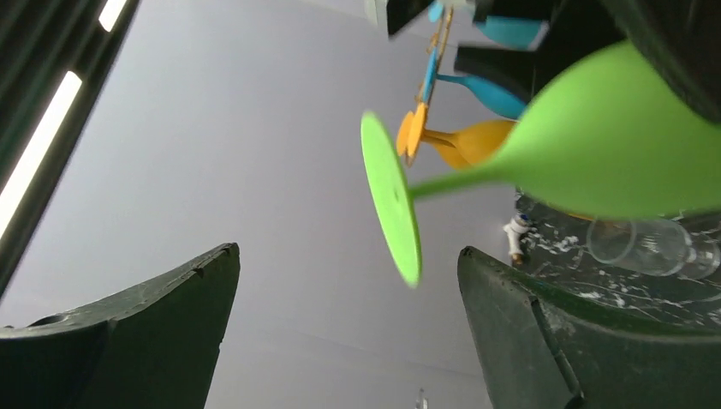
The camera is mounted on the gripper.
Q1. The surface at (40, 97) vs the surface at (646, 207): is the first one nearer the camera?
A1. no

